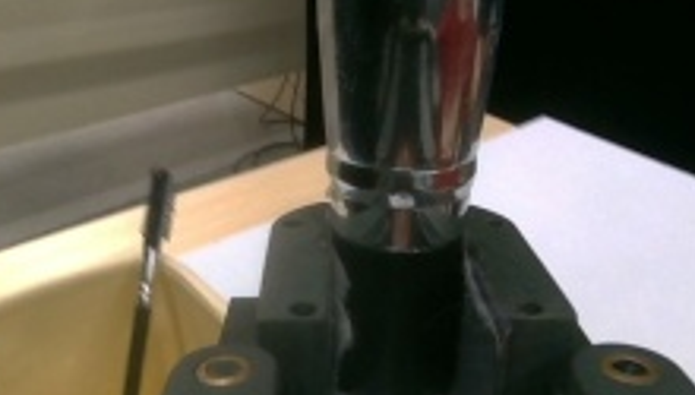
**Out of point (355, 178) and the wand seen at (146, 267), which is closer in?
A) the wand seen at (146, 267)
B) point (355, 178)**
B

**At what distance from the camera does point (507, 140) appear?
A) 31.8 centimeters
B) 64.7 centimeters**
B

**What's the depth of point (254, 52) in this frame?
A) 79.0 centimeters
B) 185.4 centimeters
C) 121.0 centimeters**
B

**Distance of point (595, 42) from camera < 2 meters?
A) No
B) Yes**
B

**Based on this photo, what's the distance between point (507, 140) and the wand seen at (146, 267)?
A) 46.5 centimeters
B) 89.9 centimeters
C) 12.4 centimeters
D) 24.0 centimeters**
A

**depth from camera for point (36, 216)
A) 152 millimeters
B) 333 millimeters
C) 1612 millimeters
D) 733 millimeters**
C

